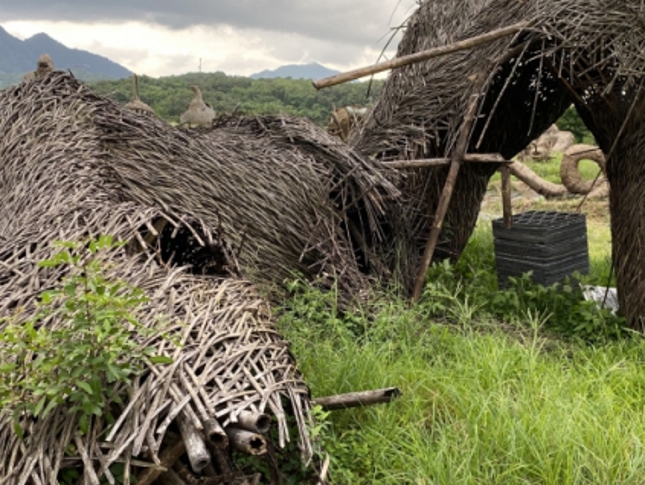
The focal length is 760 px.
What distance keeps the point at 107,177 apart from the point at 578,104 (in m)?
3.92

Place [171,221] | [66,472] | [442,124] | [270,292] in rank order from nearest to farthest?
[66,472], [171,221], [270,292], [442,124]

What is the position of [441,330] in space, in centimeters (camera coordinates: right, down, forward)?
(85, 64, 549)

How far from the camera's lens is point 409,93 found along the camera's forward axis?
24.5 ft

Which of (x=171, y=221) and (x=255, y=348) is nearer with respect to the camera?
(x=255, y=348)

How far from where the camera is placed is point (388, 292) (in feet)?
20.6

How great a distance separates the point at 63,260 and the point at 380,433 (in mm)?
1781

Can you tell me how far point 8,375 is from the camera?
2671 mm

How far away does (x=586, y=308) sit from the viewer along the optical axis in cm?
650

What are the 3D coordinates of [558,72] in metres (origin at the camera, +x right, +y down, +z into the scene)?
(1.78, -1.28, 5.93)

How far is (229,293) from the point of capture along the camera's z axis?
3.42 metres

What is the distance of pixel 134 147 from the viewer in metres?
5.37

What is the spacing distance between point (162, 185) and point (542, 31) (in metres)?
3.00

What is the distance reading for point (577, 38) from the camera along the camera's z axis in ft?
18.7

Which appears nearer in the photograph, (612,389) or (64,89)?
(612,389)

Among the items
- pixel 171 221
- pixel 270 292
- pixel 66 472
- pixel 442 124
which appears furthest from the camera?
pixel 442 124

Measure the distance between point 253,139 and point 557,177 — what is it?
16166 mm

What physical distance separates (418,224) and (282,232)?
2.14 meters

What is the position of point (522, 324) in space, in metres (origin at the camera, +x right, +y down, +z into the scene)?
(1.63, 0.68, 6.27)

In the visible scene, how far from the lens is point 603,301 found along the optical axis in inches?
273

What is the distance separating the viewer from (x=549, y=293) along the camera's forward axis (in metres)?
6.97

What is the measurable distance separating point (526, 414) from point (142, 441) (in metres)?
1.98
